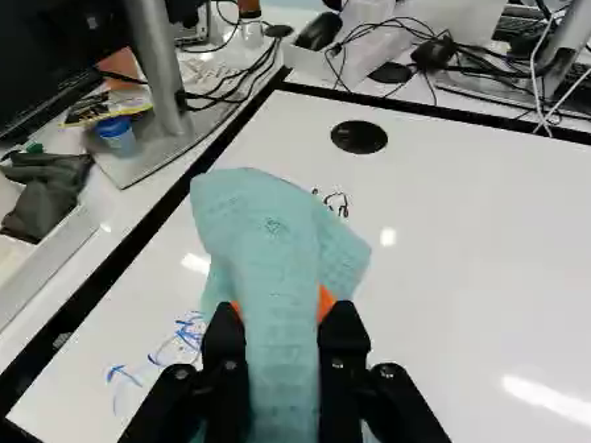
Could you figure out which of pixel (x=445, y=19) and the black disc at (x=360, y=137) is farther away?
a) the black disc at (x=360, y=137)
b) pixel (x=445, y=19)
b
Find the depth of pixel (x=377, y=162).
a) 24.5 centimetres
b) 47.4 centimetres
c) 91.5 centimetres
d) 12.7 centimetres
b
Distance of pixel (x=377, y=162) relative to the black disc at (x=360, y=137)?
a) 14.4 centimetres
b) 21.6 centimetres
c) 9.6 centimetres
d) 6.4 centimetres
d
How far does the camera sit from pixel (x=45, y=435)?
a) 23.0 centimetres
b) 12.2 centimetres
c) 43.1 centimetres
a
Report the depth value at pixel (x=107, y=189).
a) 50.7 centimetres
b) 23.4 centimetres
a
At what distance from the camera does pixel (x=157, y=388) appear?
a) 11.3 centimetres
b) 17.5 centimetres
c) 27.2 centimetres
a
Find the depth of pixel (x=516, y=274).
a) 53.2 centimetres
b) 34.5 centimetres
b
